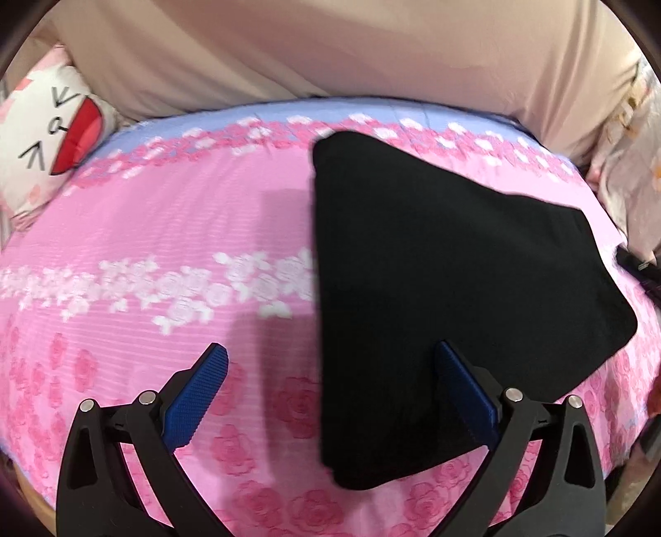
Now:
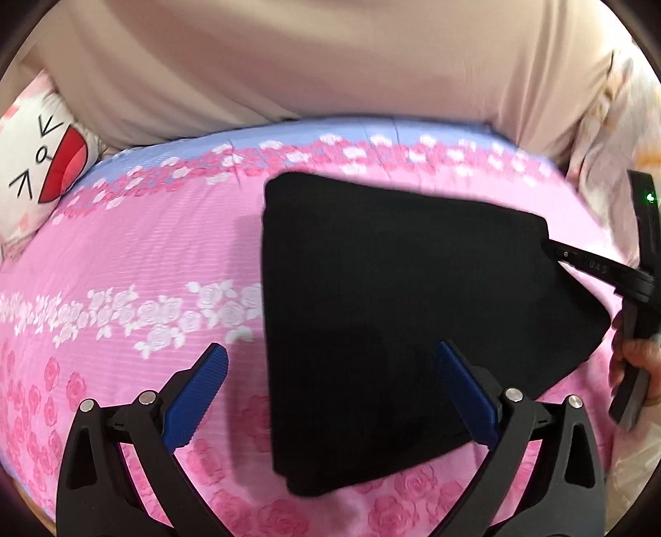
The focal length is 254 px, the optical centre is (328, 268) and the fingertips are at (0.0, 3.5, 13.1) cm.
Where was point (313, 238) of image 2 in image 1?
[362, 209]
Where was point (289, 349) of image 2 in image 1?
[340, 325]
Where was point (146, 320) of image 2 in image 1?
[167, 293]
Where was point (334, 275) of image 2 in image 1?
[385, 248]
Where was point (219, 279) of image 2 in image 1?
[249, 250]
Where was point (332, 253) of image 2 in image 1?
[383, 225]
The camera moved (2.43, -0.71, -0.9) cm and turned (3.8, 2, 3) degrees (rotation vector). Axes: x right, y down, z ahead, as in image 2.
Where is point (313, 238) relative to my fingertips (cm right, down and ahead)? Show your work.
Match in image 1: (362, 209)
Lens distortion: small
With the camera's turn undone = (362, 209) rotated by (-3.8, -2, -3) degrees = (350, 225)
Shift in x = 350 - 313 = 37 px
Pixels from centre = 350 - 328 = 22 px
Depth = (focal length * move right - pixels from centre * move ahead) / shift = (254 * 2.43 - 22 * (-0.9)) / 37 = (617.22 - (-19.8)) / 37 = 637.02 / 37 = 17.2 cm
Right of the camera = (x - centre x) * depth / focal length = (313 - 328) * 17.2 / 254 = -1.0 cm
Down from the camera = (y - centre y) * depth / focal length = (238 - 268) * 17.2 / 254 = -2.0 cm
From the fingertips = (right, down, depth) - fingertips = (-1.0, -2.0, 17.2) - (0.0, 3.5, 13.1) = (-1.0, -5.5, 4.1) cm
Is that point where the fingertips would close? no
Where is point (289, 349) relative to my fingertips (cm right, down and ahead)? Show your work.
Match in image 1: (340, 325)
Lens distortion: small
With the camera's turn undone = (340, 325) rotated by (-3.8, -2, -3) degrees = (335, 342)
Shift in x = 335 - 289 = 46 px
Pixels from centre = 335 - 328 = 7 px
Depth = (focal length * move right - pixels from centre * move ahead) / shift = (254 * 2.43 - 7 * (-0.9)) / 46 = (617.22 - (-6.3)) / 46 = 623.52 / 46 = 13.6 cm
Right of the camera: about -2.2 cm
Down from the camera: about 4.5 cm
From the fingertips = (right, down, depth) - fingertips = (-2.2, 4.5, 13.6) - (0.0, 3.5, 13.1) = (-2.2, 1.0, 0.5) cm
Is that point where the fingertips would close? maybe
